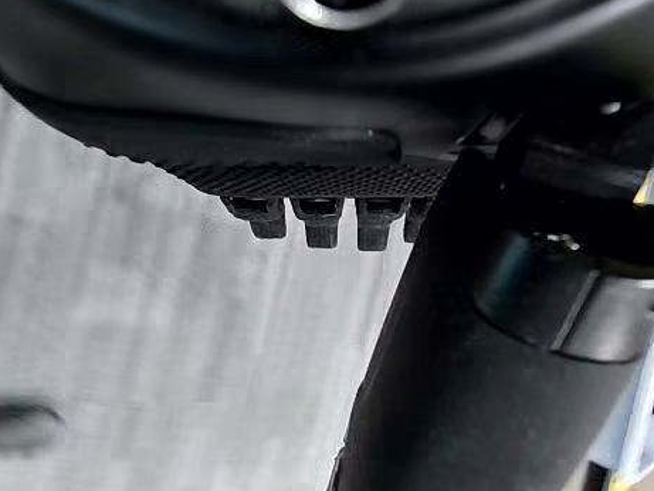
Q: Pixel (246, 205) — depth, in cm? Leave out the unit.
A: 14.1
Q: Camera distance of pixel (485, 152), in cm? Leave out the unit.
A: 6.0
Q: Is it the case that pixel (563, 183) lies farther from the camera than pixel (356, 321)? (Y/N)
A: N.
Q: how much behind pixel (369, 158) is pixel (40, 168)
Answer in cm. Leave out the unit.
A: 46.5
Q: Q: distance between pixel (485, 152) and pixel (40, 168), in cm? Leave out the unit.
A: 59.0
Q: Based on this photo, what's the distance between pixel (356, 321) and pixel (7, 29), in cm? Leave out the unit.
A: 87.5
